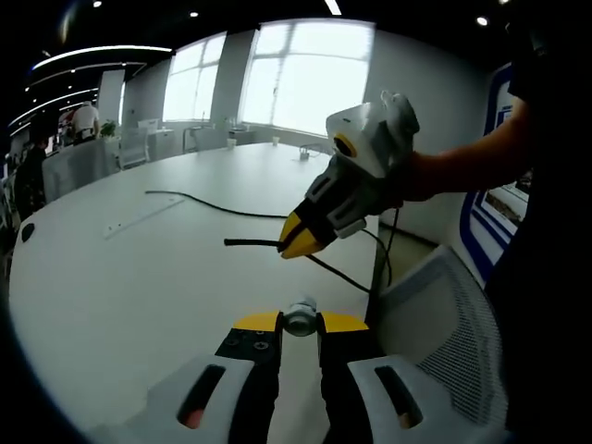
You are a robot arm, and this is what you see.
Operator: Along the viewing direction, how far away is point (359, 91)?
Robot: 1.91 m.
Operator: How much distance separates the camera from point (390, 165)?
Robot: 0.15 m.
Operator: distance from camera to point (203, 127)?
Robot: 2.93 m.
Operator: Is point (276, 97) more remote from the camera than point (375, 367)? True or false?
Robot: True.
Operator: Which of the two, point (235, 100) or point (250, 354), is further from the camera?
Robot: Point (235, 100).
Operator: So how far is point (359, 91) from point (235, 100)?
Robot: 1.95 m.
